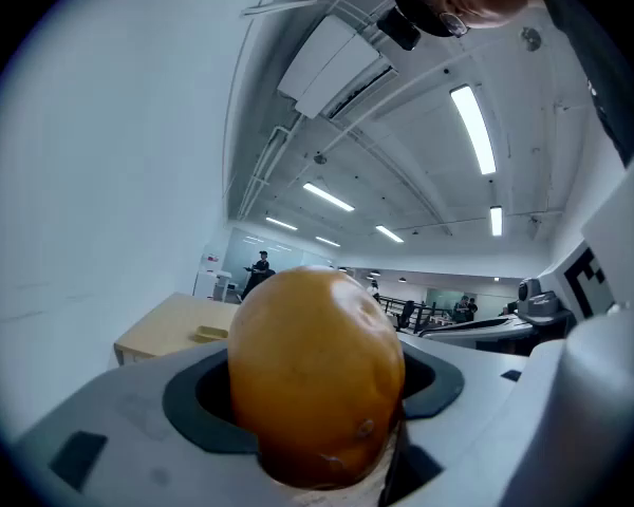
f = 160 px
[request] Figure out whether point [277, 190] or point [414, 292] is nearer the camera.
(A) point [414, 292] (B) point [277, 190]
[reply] B
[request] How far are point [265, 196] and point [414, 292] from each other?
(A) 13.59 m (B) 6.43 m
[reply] B
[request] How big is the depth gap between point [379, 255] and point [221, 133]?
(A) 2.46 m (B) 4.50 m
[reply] B
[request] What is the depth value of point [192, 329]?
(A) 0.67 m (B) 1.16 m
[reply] A
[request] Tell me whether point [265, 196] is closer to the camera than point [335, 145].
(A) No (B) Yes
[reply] A
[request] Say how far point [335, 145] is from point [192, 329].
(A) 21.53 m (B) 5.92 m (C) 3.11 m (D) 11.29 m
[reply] C
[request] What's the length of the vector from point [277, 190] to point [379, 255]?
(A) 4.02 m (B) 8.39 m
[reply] A
